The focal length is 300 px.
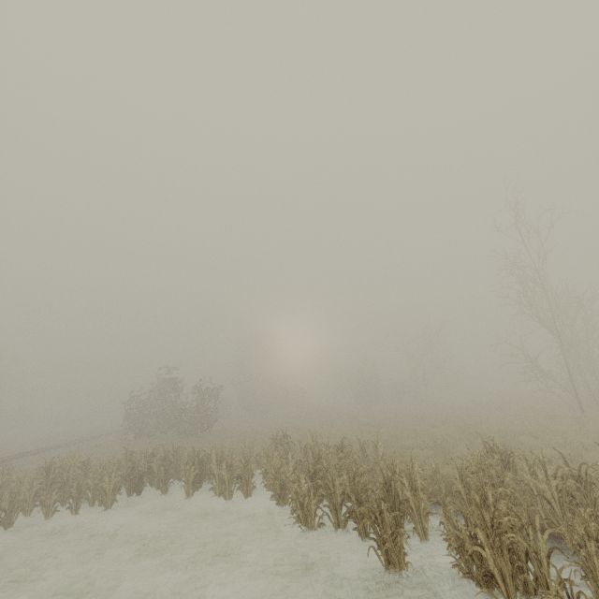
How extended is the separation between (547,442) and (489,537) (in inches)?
511

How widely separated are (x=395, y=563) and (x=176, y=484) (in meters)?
12.5

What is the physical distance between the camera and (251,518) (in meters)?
10.7

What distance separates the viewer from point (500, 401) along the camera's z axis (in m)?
31.7

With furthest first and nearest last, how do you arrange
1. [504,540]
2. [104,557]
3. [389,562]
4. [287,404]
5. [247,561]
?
[287,404]
[104,557]
[247,561]
[389,562]
[504,540]

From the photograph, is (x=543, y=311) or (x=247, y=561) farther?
(x=543, y=311)

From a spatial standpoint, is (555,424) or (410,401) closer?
(555,424)

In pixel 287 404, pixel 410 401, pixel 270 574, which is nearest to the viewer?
pixel 270 574

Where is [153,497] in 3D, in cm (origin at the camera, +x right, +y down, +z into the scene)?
(-657, 893, 1352)

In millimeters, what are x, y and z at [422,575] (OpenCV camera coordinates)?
(2697, 6040, 6562)

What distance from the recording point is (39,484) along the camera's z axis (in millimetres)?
13250

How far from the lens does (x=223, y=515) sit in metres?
11.1

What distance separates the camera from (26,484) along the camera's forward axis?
1245cm

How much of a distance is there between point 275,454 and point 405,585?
6.60 meters

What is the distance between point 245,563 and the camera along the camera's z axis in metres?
8.10

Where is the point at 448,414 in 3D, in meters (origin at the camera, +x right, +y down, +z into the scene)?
(12.56, 9.65, 25.20)

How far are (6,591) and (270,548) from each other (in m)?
6.82

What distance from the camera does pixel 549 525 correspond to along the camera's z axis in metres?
7.04

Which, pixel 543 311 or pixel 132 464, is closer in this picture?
pixel 132 464

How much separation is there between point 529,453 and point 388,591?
9776 millimetres
